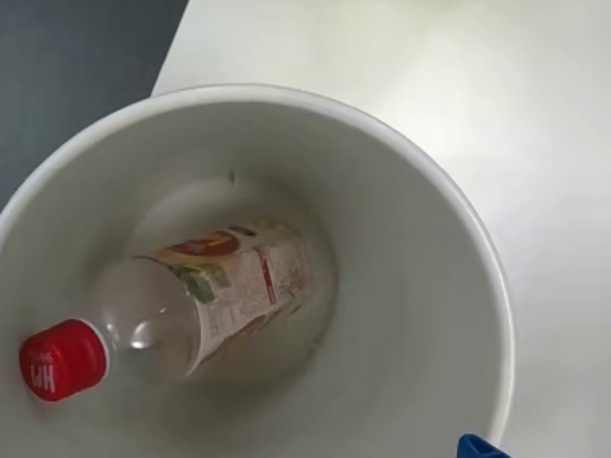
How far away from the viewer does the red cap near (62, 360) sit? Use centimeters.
27.1 cm
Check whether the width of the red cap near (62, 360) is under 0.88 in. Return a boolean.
False
